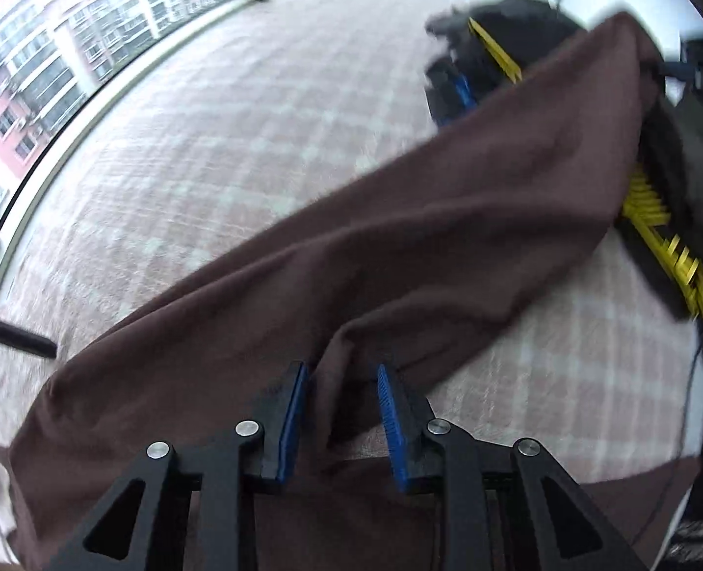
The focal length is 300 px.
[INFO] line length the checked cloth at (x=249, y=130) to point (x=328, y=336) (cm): 17
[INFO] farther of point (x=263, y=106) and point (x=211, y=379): point (x=263, y=106)
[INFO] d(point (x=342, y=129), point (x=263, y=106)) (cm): 8
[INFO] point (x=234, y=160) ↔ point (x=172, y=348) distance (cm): 13
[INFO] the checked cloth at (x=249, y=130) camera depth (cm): 20
